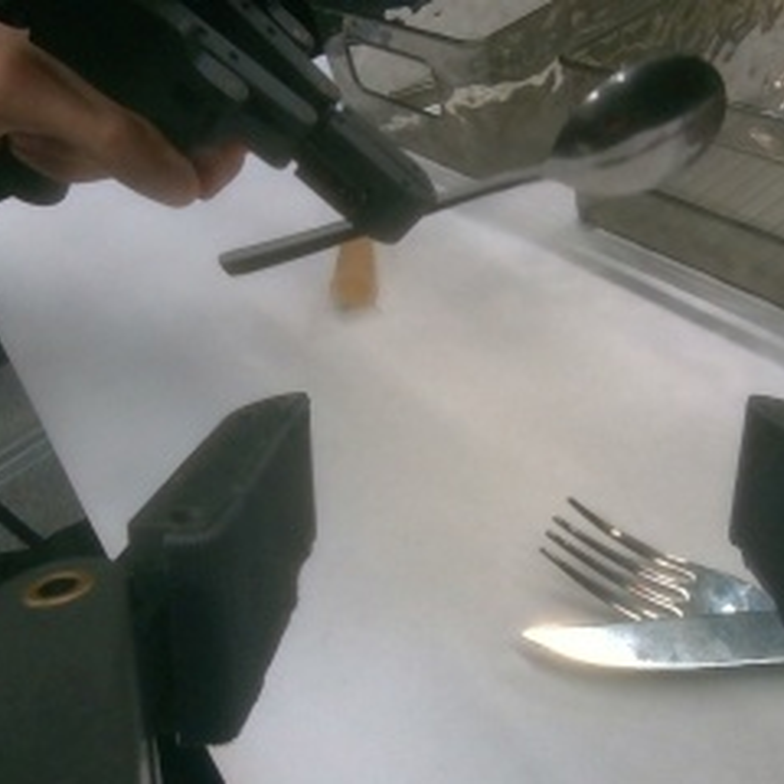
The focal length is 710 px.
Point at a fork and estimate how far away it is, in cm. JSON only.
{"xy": [651, 583], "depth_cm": 20.4}
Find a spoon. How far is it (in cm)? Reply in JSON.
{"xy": [641, 125], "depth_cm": 20.2}
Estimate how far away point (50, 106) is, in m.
0.201
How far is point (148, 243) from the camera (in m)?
0.397
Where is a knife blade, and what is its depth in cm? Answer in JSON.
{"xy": [687, 645], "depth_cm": 18.7}
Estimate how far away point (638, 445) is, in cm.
24.0
